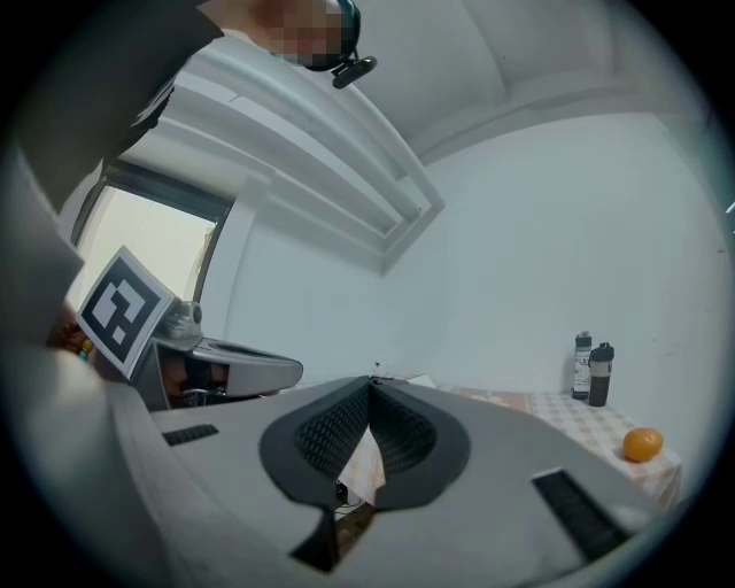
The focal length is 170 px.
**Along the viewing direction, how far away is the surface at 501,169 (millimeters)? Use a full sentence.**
Relative to the camera, the surface at 501,169 sits at a depth of 806 millimeters.

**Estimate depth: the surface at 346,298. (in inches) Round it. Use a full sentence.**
The estimated depth of the surface at 346,298 from the camera is 41 inches.

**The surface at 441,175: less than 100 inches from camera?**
Yes

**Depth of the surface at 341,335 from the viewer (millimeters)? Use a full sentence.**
Seen from the camera, the surface at 341,335 lies at a depth of 969 millimeters.

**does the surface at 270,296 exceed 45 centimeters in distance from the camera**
Yes

